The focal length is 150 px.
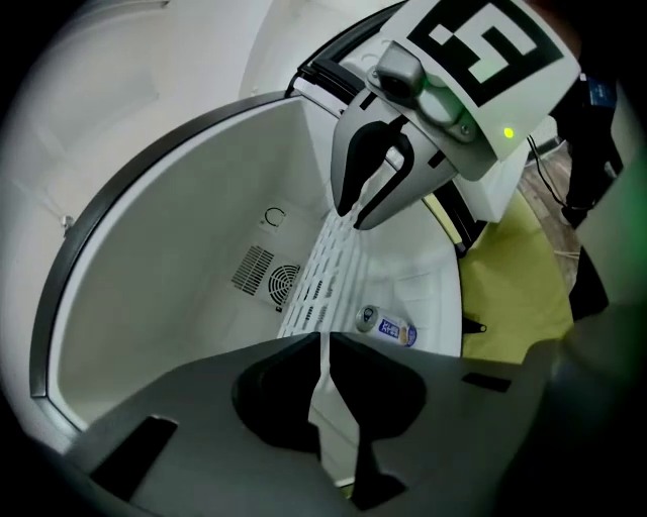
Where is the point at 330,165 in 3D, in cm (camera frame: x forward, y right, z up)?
(23.6, 0.8, 15.9)

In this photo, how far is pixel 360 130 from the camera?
3.80 inches

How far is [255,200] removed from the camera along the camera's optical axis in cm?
25.9

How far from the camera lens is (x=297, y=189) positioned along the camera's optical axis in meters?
0.30

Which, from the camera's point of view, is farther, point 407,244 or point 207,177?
point 407,244

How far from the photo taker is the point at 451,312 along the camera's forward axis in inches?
9.36

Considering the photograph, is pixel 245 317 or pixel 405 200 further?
pixel 245 317

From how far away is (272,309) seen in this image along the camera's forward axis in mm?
258

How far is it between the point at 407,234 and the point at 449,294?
6.11 inches

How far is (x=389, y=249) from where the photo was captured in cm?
37.6

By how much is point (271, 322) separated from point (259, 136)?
27.7 cm

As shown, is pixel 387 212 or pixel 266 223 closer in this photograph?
pixel 387 212

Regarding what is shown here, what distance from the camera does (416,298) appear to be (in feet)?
1.04

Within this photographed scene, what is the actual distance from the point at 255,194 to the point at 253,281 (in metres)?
0.15

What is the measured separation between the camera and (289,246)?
1.022 ft

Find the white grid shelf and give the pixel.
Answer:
(336, 262)

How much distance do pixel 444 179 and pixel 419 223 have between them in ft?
0.76

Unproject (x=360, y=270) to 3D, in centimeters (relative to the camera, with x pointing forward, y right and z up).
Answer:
(39.9, 9.3, -3.1)

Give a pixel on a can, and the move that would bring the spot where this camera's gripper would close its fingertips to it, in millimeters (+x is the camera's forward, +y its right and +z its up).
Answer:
[386,326], offset (117, 91, -58)
